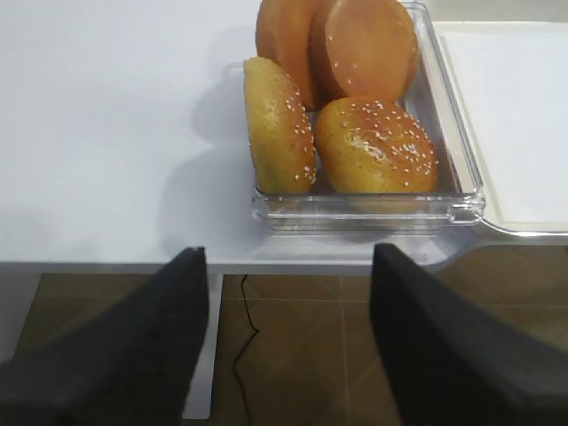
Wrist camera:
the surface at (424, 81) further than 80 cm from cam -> no
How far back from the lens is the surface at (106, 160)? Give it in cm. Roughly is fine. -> 33 cm
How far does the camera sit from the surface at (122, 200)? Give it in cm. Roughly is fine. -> 31 cm
